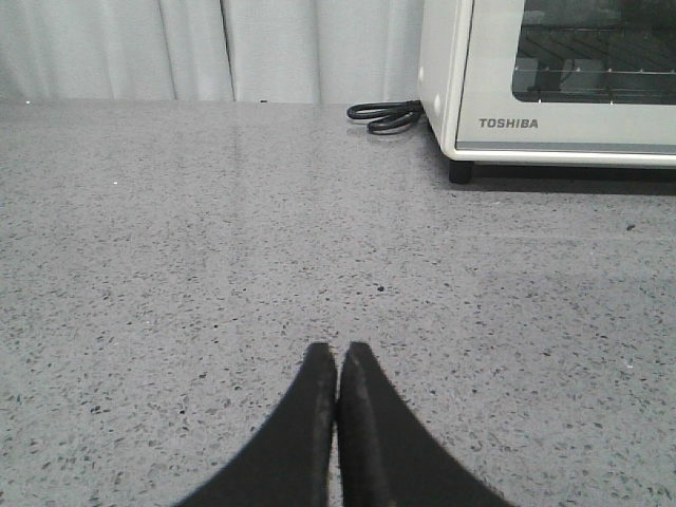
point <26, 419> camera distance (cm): 19.9
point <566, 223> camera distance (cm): 35.3
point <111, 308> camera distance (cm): 26.3
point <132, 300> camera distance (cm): 27.0
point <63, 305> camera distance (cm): 26.5
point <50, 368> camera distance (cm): 22.5
